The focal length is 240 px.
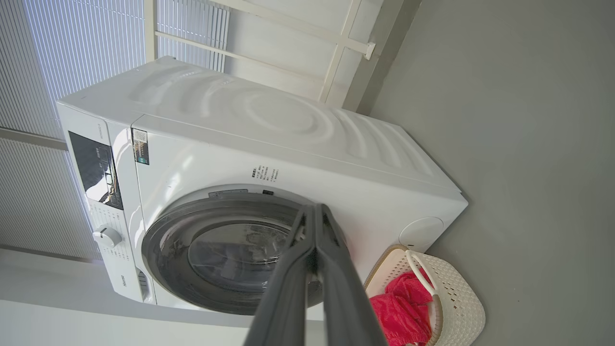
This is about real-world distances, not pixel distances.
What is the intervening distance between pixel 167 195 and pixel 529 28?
0.80 metres

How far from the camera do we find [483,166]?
1.672ft

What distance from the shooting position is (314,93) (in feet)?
4.08

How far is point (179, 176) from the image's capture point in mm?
434

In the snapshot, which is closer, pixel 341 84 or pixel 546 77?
pixel 546 77

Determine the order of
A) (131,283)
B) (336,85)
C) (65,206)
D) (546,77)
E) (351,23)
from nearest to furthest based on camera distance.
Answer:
(546,77) → (131,283) → (351,23) → (336,85) → (65,206)

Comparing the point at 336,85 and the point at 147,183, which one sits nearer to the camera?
the point at 147,183

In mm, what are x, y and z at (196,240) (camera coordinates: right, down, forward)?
(-238, 151, 515)

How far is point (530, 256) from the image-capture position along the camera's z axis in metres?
0.39

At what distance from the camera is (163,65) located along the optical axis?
636 millimetres

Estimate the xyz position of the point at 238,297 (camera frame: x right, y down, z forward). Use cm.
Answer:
(-18.9, 35.4, 66.2)

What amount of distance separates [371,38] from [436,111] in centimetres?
60.8

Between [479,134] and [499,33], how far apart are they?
0.780 feet

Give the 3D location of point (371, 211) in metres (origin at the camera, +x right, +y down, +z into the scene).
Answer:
(0.139, 0.083, 0.498)

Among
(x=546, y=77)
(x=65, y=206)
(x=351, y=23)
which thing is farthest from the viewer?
(x=65, y=206)

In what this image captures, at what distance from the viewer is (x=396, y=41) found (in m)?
0.96

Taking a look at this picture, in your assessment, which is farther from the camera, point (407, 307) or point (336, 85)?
point (336, 85)

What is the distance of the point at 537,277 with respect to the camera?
1.203 feet

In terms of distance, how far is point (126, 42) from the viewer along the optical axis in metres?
1.11

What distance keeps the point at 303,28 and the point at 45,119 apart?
152.5 cm

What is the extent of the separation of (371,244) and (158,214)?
0.47 m

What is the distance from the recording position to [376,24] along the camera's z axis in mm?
1065

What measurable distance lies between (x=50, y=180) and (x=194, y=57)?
4.356ft
